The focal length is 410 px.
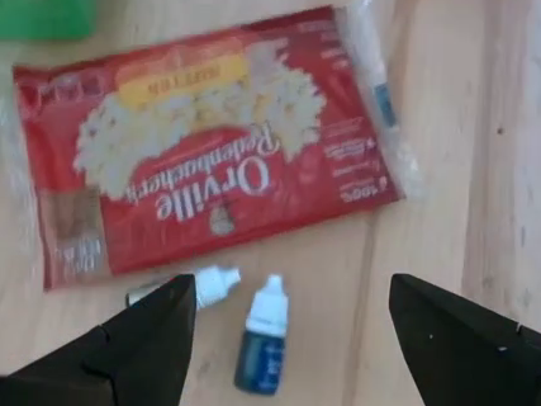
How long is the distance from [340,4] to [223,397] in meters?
0.203

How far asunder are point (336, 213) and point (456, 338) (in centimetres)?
10.7

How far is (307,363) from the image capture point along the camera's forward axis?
18.1 cm

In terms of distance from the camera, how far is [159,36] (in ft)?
0.693

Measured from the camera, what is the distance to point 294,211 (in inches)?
7.12

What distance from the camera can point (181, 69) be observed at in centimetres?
19.4

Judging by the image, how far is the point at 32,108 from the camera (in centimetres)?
18.1

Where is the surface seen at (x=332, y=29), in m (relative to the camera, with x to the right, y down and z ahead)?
(0.030, -0.085, 0.205)

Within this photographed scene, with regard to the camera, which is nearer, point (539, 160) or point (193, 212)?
point (193, 212)

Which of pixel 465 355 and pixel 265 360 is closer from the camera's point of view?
pixel 465 355

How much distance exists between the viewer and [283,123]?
0.192 m

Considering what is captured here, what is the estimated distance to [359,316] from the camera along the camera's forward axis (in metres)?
0.186

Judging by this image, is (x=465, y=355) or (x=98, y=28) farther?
(x=98, y=28)

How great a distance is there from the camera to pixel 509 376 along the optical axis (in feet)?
0.212

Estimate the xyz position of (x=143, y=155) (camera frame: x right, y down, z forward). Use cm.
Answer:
(-5.7, -2.1, 18.3)

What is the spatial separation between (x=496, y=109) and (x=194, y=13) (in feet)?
0.531

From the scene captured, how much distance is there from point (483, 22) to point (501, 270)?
0.130 metres

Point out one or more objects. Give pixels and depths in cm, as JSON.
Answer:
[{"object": "red popcorn packet", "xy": [214, 136], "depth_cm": 18.8}]
